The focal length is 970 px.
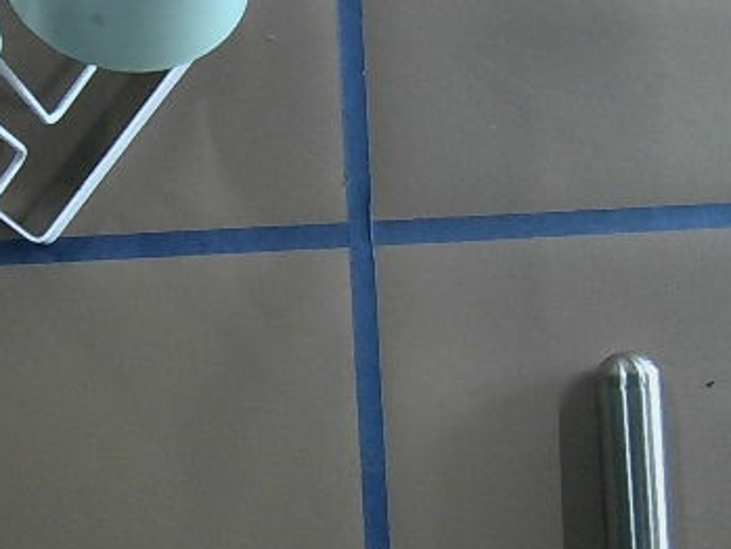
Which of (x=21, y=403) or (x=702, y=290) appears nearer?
(x=21, y=403)

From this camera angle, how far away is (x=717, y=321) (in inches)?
15.67

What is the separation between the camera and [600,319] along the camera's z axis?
1.290ft

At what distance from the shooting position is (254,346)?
1.242ft

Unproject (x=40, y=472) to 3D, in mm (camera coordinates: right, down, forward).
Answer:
(-126, 77, 368)

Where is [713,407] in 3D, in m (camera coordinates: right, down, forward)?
(0.138, 0.053, 0.397)

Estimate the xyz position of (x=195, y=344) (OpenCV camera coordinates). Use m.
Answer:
(-0.066, 0.027, 0.376)

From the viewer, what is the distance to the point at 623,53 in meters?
0.398

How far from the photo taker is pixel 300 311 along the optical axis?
1.250 feet

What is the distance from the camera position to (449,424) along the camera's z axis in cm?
38.5

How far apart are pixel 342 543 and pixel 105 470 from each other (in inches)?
3.82

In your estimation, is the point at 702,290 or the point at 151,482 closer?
the point at 151,482

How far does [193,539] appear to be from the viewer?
0.373 m

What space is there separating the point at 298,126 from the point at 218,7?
0.346 ft

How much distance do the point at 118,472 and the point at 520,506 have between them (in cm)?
15.9

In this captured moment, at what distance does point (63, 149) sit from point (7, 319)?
6.9 centimetres

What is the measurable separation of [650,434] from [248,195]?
18.1cm

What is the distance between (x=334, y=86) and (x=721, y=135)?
15.5 centimetres

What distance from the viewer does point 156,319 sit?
375 millimetres

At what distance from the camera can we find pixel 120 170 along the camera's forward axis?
376 millimetres
